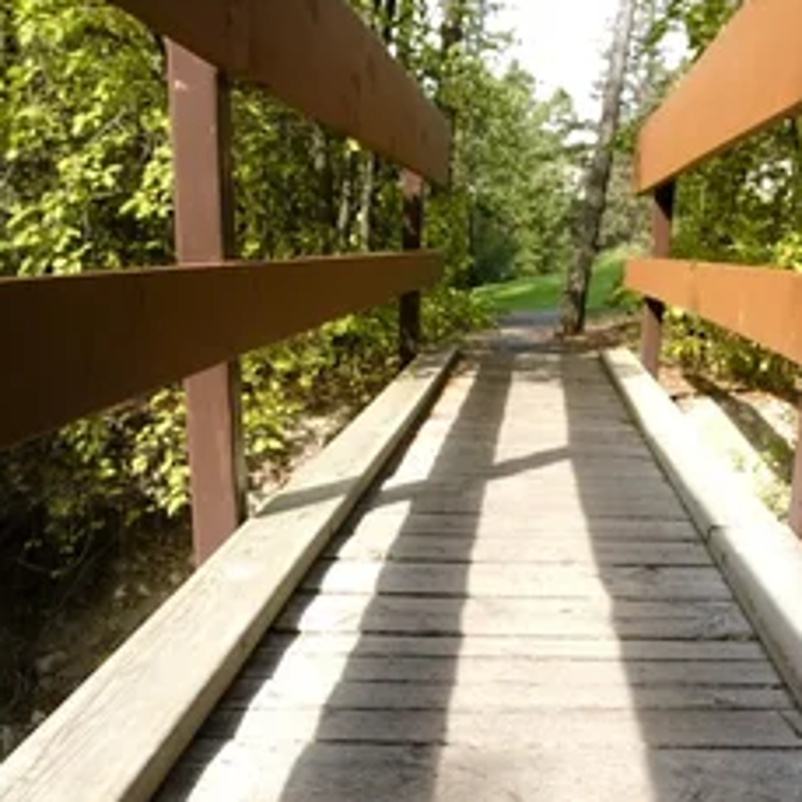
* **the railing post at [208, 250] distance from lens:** 7.0 ft
